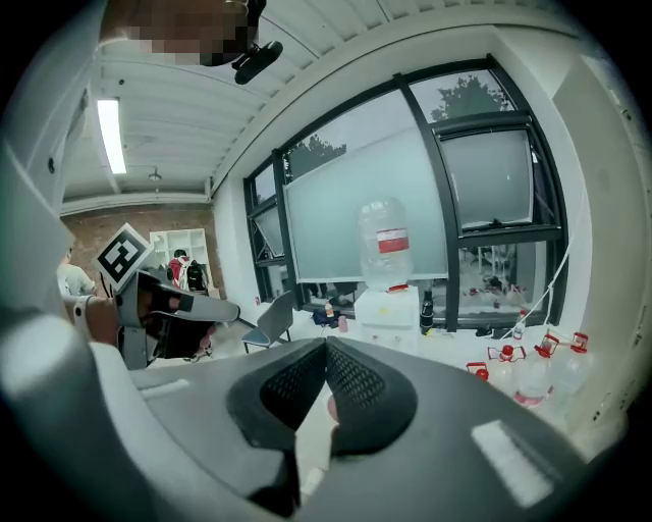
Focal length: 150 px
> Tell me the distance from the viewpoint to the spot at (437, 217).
about 979 millimeters
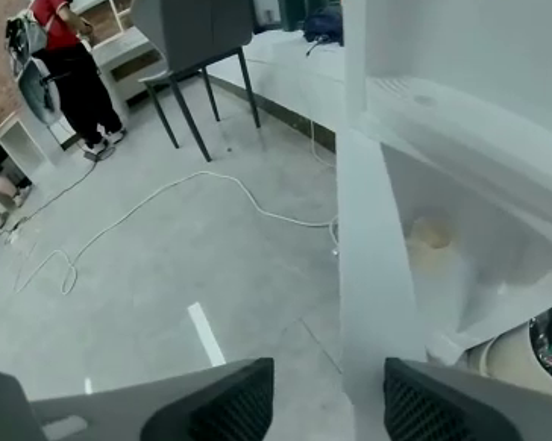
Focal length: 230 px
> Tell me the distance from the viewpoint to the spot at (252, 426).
about 72 millimeters
